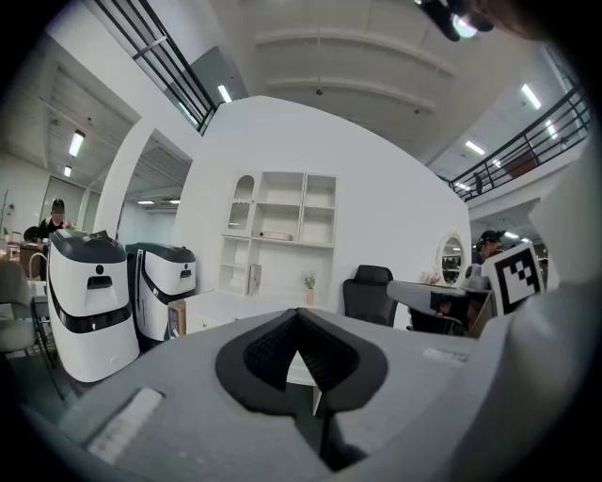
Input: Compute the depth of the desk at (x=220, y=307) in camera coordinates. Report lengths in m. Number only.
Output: 0.82
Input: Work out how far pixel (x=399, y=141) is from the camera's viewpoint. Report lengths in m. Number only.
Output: 2.82
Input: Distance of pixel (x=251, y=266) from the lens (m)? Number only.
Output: 1.21
